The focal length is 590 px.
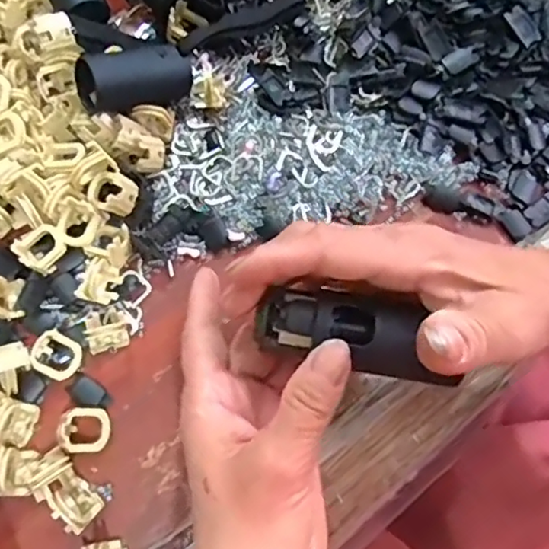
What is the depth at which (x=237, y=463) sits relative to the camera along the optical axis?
21.6 centimetres

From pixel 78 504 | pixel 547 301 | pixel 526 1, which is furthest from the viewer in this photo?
pixel 526 1

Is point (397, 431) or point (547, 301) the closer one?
point (547, 301)

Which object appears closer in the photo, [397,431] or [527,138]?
[397,431]

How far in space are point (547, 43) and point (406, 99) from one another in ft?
0.31

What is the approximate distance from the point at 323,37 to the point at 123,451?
26.9 cm

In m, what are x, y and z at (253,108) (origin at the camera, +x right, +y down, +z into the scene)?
(-0.013, -0.101, 0.353)

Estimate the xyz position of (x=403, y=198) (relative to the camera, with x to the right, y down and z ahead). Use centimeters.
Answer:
(7.7, -4.6, 35.1)

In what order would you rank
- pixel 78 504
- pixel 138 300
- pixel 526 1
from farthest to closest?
pixel 526 1 > pixel 138 300 > pixel 78 504

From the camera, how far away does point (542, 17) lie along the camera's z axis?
0.36 meters

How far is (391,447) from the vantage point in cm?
30.2

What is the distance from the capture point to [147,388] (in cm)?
31.8

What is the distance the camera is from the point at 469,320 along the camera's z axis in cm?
19.3

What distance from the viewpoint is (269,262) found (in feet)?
0.72

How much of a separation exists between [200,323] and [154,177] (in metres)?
0.12

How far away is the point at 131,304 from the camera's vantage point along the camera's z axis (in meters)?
0.33

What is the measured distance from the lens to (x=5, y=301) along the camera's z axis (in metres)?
0.32

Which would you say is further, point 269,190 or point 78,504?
point 269,190

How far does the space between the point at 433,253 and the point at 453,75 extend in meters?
0.18

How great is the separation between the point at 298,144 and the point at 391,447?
0.17m

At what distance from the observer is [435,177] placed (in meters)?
0.35

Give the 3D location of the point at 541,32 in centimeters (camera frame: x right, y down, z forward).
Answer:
(16.3, -14.8, 35.6)

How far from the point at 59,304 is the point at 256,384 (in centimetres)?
13.1
